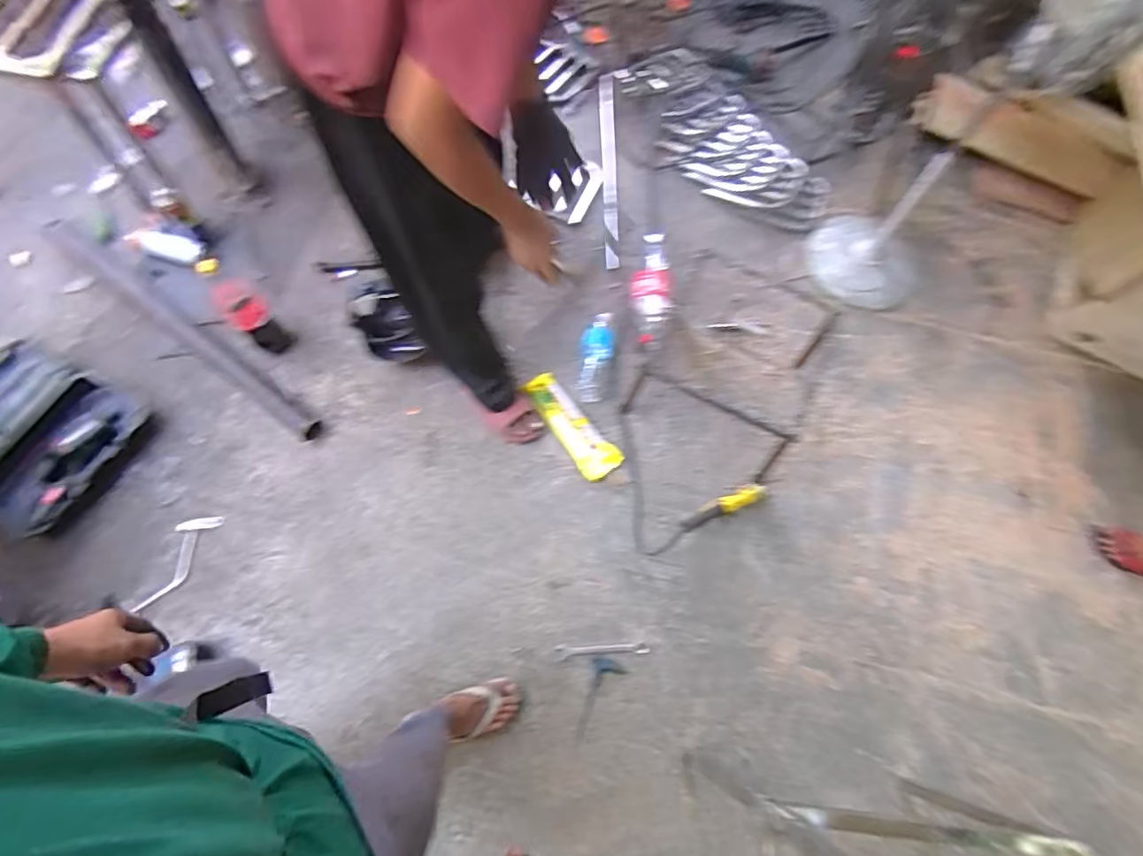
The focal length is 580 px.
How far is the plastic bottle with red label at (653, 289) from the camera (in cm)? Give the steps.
Edges: (645, 233), (650, 347)
True size ~ 31.5 cm
Size in pixels = sqrt((650 - 645)**2 + (347 - 233)**2) = 114 px
Distance = focal length * true size / size in pixels = 580 * 31.5 / 114 = 160.3 cm
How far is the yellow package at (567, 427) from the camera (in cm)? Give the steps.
Edges: (535, 376), (609, 474)
True size ~ 31.9 cm
Size in pixels = sqrt((609 - 535)**2 + (474 - 376)**2) = 123 px
Distance = focal length * true size / size in pixels = 580 * 31.9 / 123 = 150.4 cm
